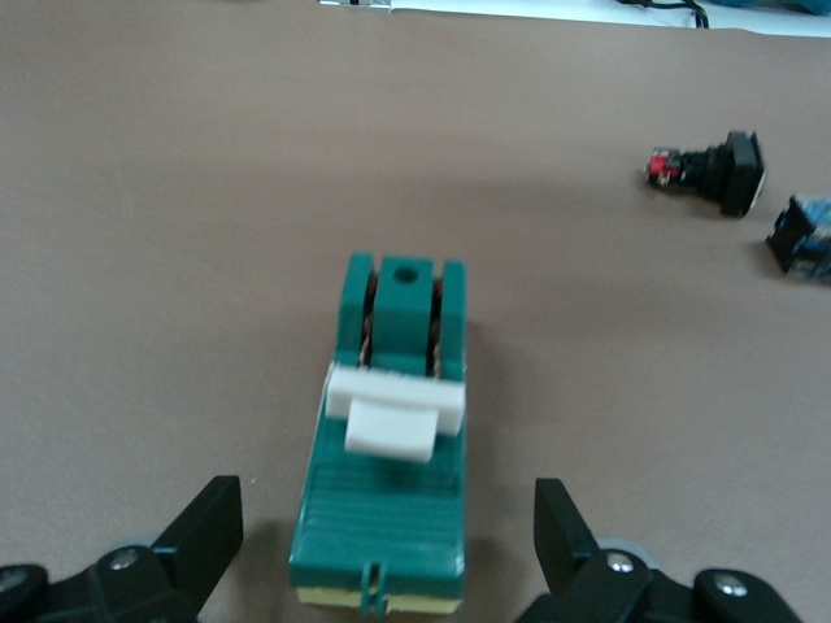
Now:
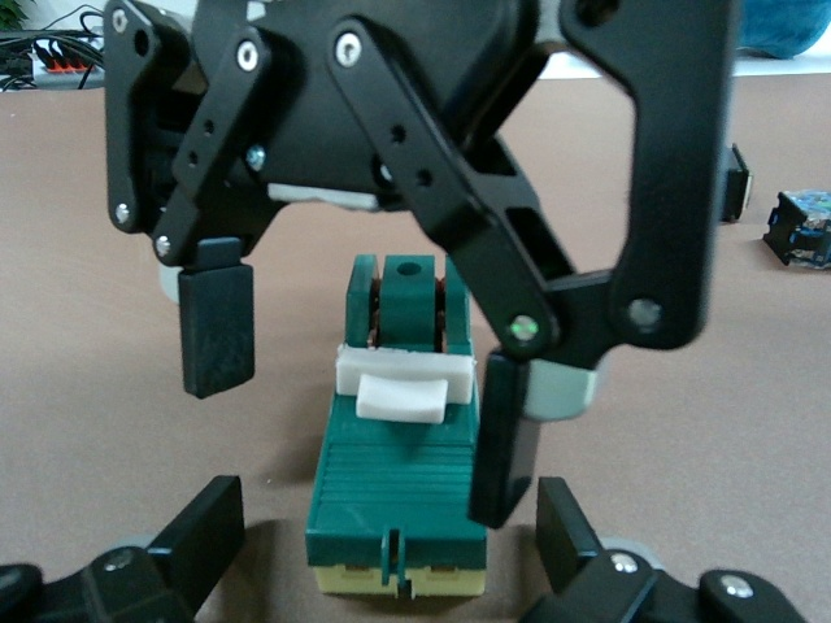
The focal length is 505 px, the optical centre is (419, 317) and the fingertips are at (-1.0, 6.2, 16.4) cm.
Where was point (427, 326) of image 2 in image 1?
[421, 337]
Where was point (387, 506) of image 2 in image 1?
[370, 537]
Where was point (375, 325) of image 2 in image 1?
[368, 331]
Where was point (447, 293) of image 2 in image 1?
[443, 306]
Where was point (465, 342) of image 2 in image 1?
[458, 366]
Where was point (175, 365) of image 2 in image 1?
[161, 343]
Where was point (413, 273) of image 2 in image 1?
[410, 280]
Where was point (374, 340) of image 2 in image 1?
[366, 355]
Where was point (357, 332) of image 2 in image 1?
[349, 341]
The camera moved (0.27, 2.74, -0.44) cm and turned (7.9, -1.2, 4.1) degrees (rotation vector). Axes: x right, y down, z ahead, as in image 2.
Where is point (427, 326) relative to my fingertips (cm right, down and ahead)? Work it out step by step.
Match in image 1: (421, 337)
Lens distortion: small
Corrected for the turn = (421, 337) rotated by (-7.9, 1.2, -4.1) degrees = (436, 407)
Parallax in y = 407 - 326 = 81 px
Pixels from centre = 407 - 317 = 90 px
Depth = (focal length * move down - pixels from centre * move ahead) / parallax = (505 * 2.74 - 90 * (-0.44)) / 81 = (1383.7 - (-39.6)) / 81 = 1423.3 / 81 = 17.6 cm
Right of the camera = (x - centre x) * depth / focal length = (427 - 419) * 17.6 / 505 = 0.3 cm
Down from the camera = (y - centre y) * depth / focal length = (326 - 317) * 17.6 / 505 = 0.3 cm
Offset = (right, down, depth) - fingertips = (0.3, 0.3, 17.6) - (-1.0, 6.2, 16.4) = (1.3, -5.9, 1.2) cm
Between the fingers? no
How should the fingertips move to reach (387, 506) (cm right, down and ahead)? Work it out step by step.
Match in image 1: (370, 537)
Lens distortion: small
Corrected for the turn = (370, 537) rotated by (-7.9, 1.2, -4.1) degrees = (397, 628)
Parallax in y = 628 - 506 = 122 px
Pixels from centre = 628 - 317 = 311 px
Depth = (focal length * move down - pixels from centre * move ahead) / parallax = (505 * 2.74 - 311 * (-0.44)) / 122 = (1383.7 - (-136.84)) / 122 = 1520.54 / 122 = 12.5 cm
Right of the camera = (x - centre x) * depth / focal length = (387 - 419) * 12.5 / 505 = -0.8 cm
Down from the camera = (y - centre y) * depth / focal length = (506 - 317) * 12.5 / 505 = 4.7 cm
Offset = (right, down, depth) - fingertips = (-0.8, 4.7, 12.5) - (-1.0, 6.2, 16.4) = (0.2, -1.5, -3.9) cm
Between the fingers? no
